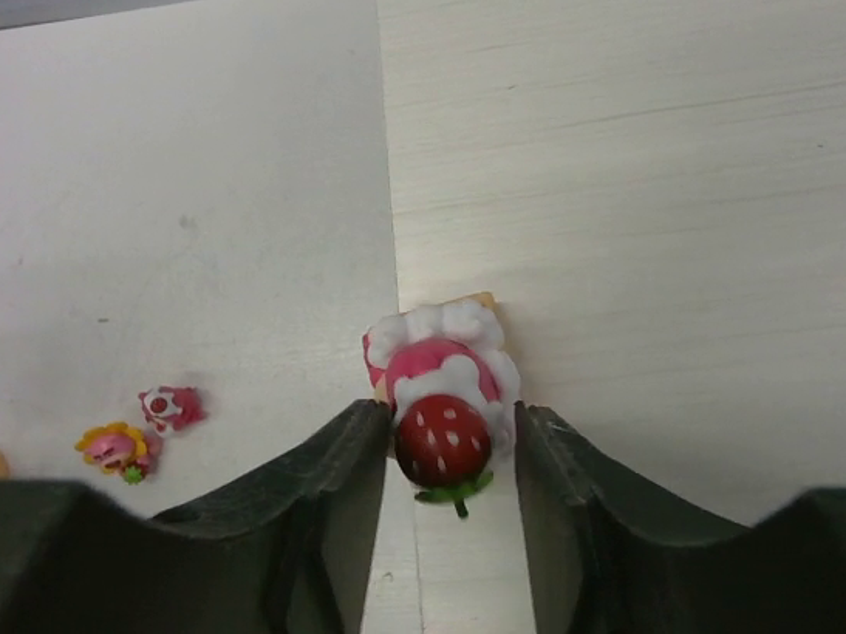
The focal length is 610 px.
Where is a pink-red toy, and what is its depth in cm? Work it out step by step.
Location: (173, 409)
Edge pixels: (146, 416), (201, 398)
Apparent size = √((201 - 146)² + (416 - 398)²) = 58 px
True size ≈ 5.5 cm
Depth = focal length · true size / apparent size = 610 · 5.5 / 58 = 57.8 cm
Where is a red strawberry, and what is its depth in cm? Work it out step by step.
Location: (441, 433)
Edge pixels: (395, 441), (491, 441)
Apparent size = 491 - 395 = 96 px
True size ≈ 2.1 cm
Depth = focal length · true size / apparent size = 610 · 2.1 / 96 = 13.3 cm
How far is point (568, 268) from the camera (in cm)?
20.6
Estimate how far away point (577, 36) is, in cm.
21.7
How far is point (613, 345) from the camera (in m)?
0.200
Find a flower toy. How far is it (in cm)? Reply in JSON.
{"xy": [121, 449], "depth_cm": 56.3}
